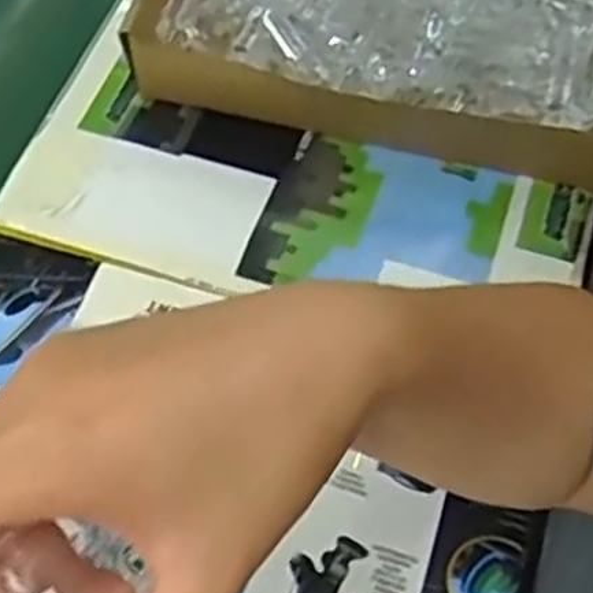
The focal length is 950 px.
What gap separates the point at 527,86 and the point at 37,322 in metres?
0.301

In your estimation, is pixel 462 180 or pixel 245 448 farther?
pixel 462 180

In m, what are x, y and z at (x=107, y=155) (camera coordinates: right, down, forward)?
(-0.117, -0.087, 0.575)

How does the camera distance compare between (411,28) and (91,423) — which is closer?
(91,423)

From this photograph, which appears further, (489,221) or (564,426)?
(489,221)

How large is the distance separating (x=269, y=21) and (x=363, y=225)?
0.443 feet

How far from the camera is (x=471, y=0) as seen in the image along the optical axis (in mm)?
529

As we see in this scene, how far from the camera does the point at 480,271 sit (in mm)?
525

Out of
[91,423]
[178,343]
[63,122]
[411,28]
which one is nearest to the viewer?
[91,423]

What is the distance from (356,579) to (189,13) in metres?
0.367

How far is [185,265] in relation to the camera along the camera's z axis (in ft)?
1.744

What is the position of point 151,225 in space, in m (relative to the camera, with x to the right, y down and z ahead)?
(-0.085, -0.042, 0.550)

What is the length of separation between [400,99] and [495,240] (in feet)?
0.326

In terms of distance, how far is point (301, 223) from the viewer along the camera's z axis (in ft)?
1.785

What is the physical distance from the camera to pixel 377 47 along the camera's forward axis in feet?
1.775

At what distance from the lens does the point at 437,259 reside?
20.68 inches

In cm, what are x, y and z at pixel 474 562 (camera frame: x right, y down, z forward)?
(8.2, 12.2, 45.1)

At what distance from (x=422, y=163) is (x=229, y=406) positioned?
35.9 cm

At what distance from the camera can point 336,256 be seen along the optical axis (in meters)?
0.529

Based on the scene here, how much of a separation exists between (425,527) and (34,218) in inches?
11.18

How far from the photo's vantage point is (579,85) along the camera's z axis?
54.0 centimetres

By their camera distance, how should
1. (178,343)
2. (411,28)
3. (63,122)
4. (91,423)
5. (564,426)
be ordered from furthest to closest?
(63,122), (411,28), (564,426), (178,343), (91,423)

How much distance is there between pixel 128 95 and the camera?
23.26 inches
